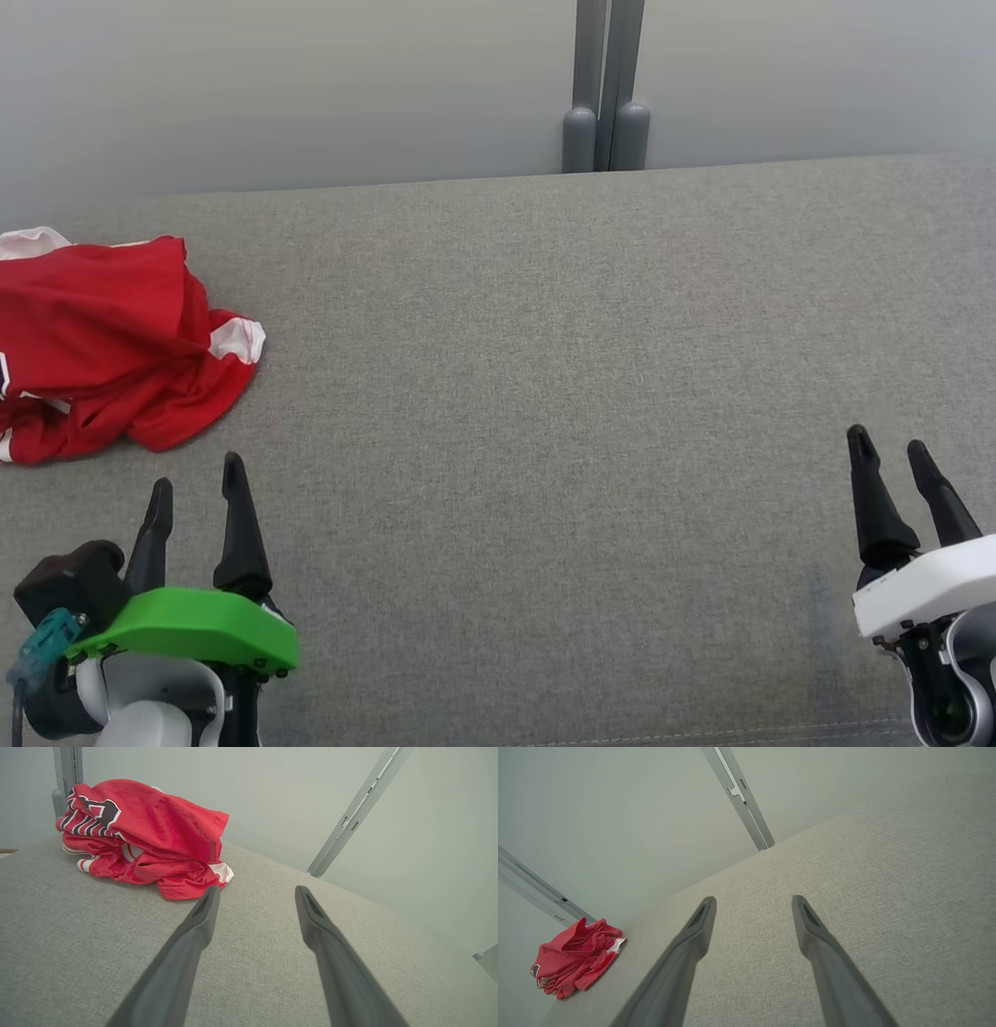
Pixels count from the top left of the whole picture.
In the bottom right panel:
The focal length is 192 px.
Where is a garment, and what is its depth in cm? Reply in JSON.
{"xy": [573, 957], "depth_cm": 39.6}
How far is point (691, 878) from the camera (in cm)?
86.7
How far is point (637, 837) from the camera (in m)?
0.76
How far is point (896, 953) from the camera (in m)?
0.17
